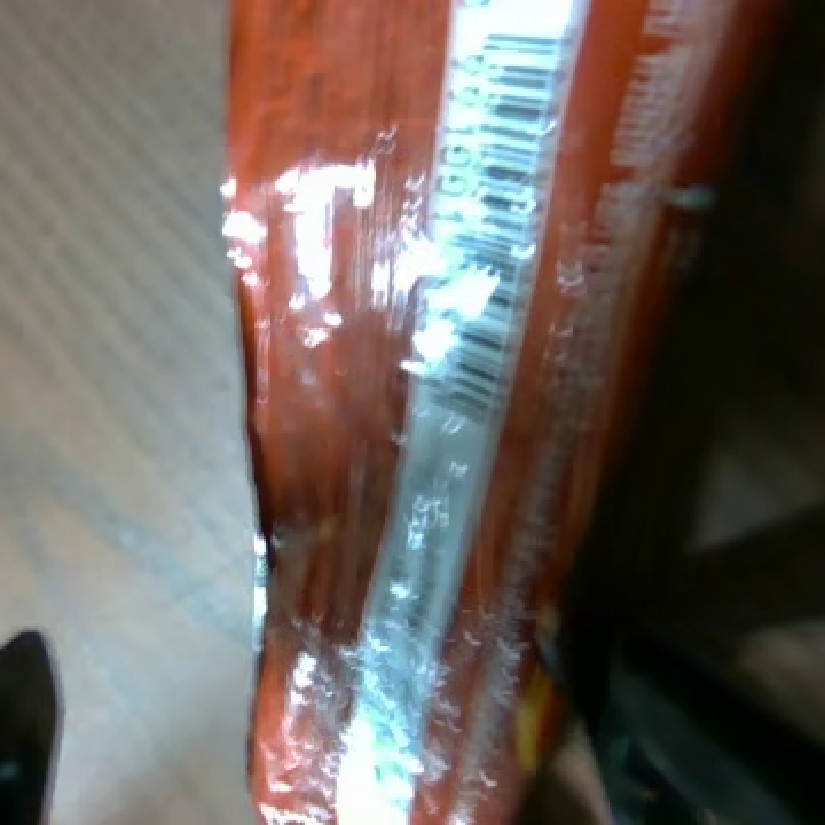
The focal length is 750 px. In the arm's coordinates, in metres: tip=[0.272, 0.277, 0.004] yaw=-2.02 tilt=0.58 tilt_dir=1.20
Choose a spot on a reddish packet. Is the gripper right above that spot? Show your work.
Reddish packet: pixel (482, 138)
Spot straight below the gripper: (308, 682)
Offset right in the image ≈ 0.018 m
Offset up in the image ≈ 0.067 m
Image right, in the arm's axes = (cos(yaw), sin(yaw)) = (cos(-2.02), sin(-2.02)) = (-0.434, -0.901)
Image up, in the arm's axes = (-sin(yaw), cos(yaw)) = (0.901, -0.434)
Move = offset right × image right + offset up × image up = 0.018 × (-0.434, -0.901) + 0.067 × (0.901, -0.434) = (0.053, -0.045) m
Target = tip + move = (0.272, 0.277) + (0.053, -0.045) = (0.325, 0.232) m
Distance to move = √(0.053² + (-0.045)²) = 0.070 m
Lined up (within 0.02 m)? 0.070 ≥ 0.02, so no
